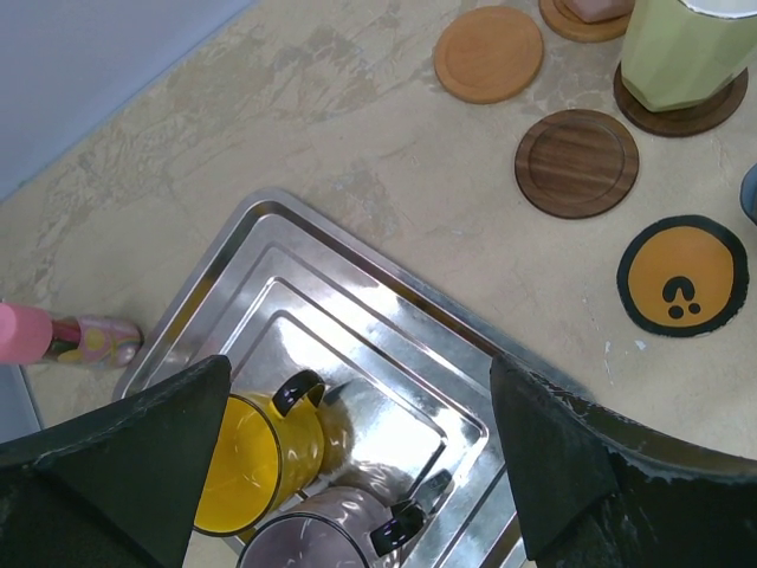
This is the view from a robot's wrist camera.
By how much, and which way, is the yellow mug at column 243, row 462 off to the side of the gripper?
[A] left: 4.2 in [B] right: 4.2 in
[A] left: 4.2 in
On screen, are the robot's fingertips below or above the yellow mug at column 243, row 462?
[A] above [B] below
[A] above
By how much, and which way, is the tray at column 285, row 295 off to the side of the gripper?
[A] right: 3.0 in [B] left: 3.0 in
[B] left: 3.0 in
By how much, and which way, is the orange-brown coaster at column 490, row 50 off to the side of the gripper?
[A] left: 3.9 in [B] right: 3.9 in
[B] right: 3.9 in
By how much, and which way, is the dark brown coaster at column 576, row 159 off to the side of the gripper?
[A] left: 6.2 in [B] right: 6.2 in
[B] right: 6.2 in
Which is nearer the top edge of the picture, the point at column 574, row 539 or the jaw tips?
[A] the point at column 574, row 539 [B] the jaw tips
[B] the jaw tips
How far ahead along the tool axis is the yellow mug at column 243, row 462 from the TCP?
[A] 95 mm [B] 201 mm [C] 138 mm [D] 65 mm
[D] 65 mm
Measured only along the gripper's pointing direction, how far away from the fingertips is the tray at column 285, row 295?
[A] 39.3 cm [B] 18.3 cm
[B] 18.3 cm
